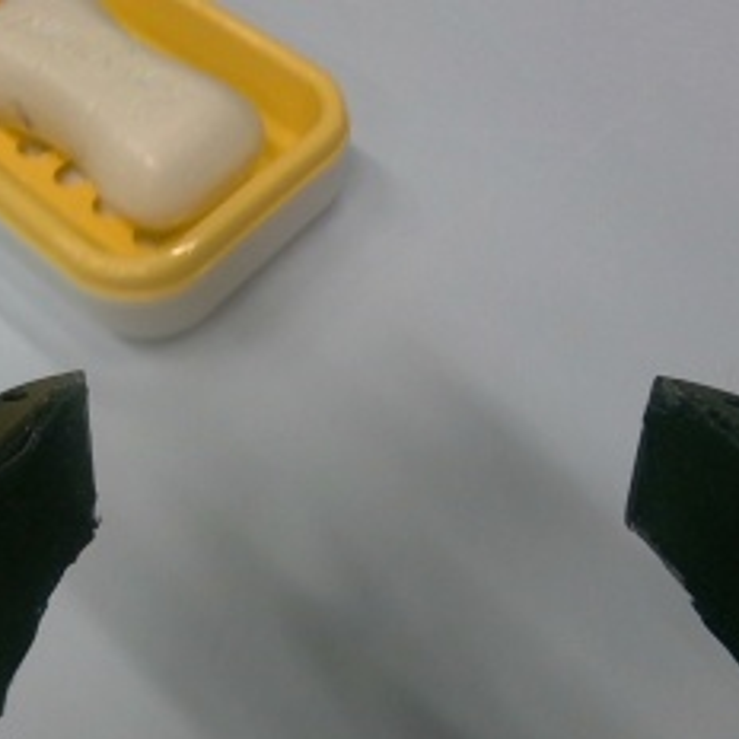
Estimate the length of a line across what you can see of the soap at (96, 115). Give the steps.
True span ≈ 3.8 cm
Edge pixels: (70, 156), (145, 42)
Span in the image = sqrt((145 - 70)^2 + (156 - 42)^2) = 136 px
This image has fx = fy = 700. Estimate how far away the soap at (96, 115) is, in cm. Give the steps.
Distance from the camera = focal length * true span / span in the image = 700 * 3.8 / 136 = 19.6 cm
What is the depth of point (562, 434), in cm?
18.9
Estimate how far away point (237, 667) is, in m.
0.159
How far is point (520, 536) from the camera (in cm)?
17.6
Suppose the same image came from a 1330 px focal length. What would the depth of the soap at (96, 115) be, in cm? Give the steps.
Distance from the camera = focal length * true span / span in the image = 1330 * 3.8 / 136 = 37.2 cm
